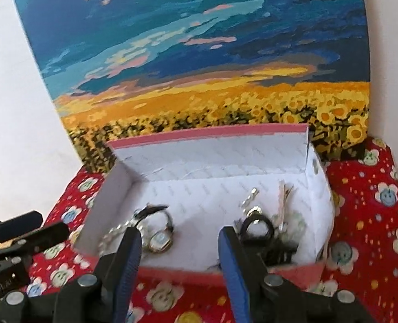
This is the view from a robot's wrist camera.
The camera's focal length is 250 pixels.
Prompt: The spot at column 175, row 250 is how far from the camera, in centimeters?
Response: About 28.3 cm

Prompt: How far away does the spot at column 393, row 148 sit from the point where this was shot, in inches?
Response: About 13.3 in

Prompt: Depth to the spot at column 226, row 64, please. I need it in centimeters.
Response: About 29.2 cm

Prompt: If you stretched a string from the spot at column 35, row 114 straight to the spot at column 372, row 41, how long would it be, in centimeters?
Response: About 65.2 cm

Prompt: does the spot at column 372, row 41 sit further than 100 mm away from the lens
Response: Yep

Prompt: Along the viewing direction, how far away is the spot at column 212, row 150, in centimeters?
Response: About 33.0 cm

